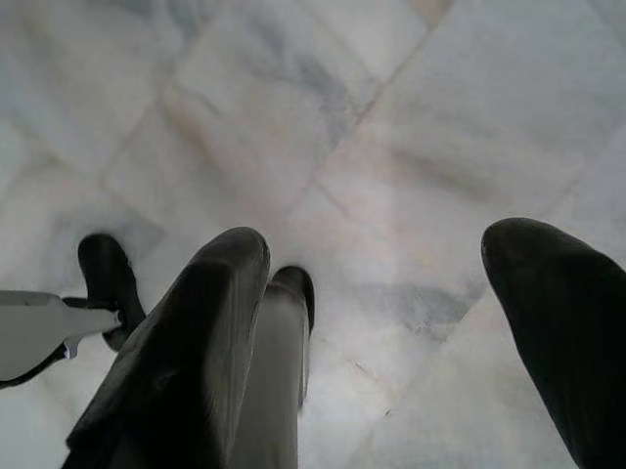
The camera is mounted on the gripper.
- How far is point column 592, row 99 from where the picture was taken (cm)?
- 60.8 cm from the camera.
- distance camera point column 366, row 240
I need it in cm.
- 62.1 cm from the camera.
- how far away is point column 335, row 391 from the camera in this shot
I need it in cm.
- Roughly 63.0 cm from the viewpoint.
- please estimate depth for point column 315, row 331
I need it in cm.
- I'd estimate 62.6 cm.
